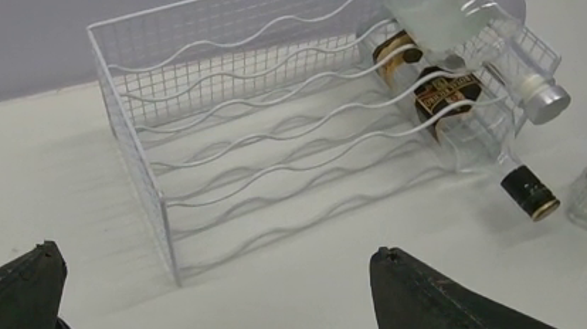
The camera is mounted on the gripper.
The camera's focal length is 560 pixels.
Is the dark cap at column 529, row 192 less than 300 millimeters from where the fingers end? Write 1 for yes and 0 for no. 0
